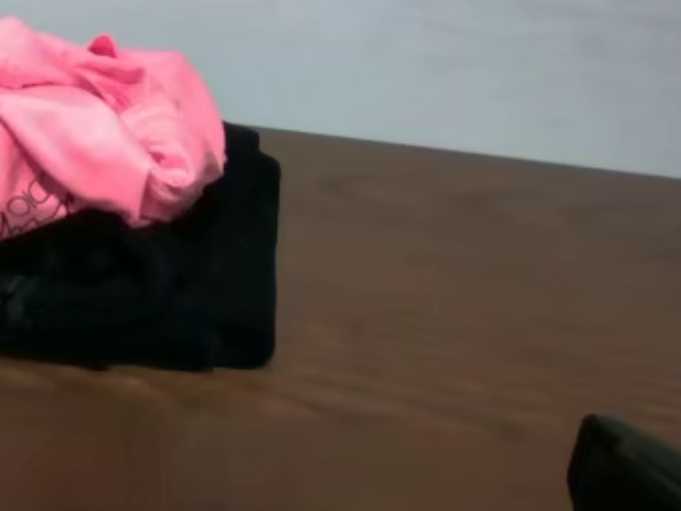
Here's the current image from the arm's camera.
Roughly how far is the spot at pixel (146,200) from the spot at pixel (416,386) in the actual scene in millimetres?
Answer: It comes to 174 millimeters.
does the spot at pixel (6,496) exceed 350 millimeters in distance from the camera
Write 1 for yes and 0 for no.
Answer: 0
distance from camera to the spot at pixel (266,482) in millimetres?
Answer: I'd say 290 millimeters.
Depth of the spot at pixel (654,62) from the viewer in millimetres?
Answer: About 611 millimeters.
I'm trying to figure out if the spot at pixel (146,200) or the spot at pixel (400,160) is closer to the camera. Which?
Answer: The spot at pixel (146,200), it seems.
